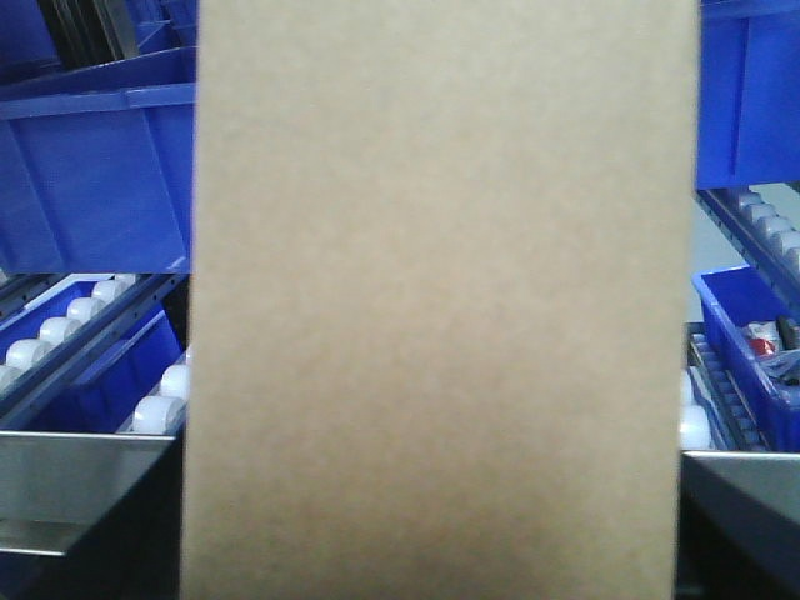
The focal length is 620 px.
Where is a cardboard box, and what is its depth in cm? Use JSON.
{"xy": [438, 301], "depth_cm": 7.2}
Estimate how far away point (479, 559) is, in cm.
7.2
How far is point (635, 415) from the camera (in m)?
0.072
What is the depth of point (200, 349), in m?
0.074
